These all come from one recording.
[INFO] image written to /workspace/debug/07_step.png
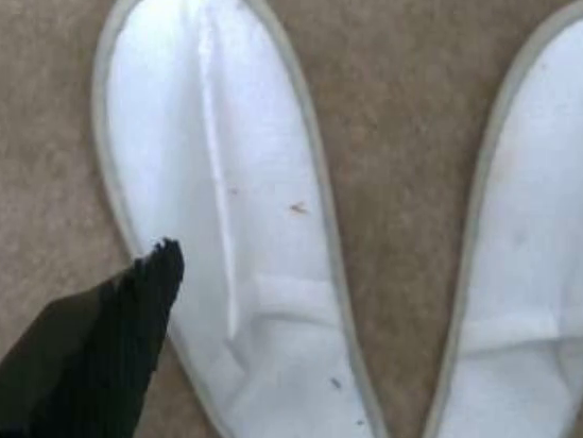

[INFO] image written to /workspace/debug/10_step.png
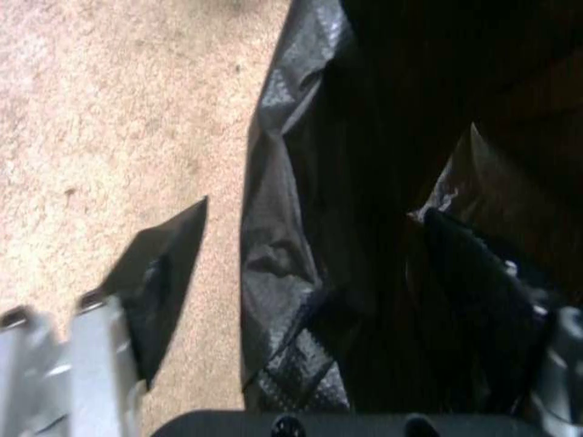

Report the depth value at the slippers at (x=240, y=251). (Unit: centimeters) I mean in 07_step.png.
24.1
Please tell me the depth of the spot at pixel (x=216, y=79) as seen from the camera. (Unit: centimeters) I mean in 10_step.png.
33.5
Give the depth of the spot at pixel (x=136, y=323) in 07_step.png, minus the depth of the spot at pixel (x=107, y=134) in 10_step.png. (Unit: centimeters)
-21.9
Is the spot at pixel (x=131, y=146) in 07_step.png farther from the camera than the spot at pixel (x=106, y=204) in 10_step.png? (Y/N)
N
